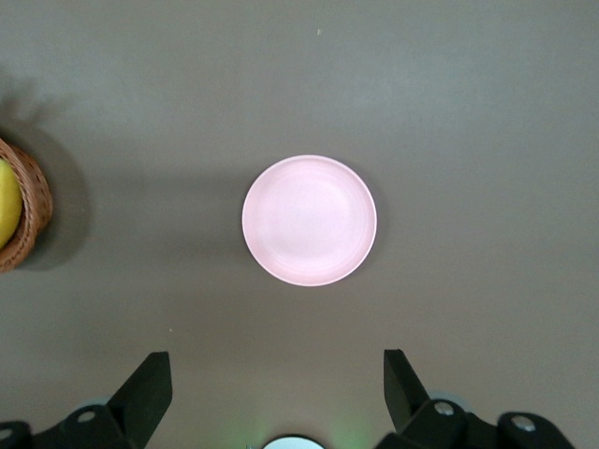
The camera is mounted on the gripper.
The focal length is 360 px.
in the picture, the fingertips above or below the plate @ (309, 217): below
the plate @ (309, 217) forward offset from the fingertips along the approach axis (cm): 38.8
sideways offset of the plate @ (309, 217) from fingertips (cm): right: 2.6
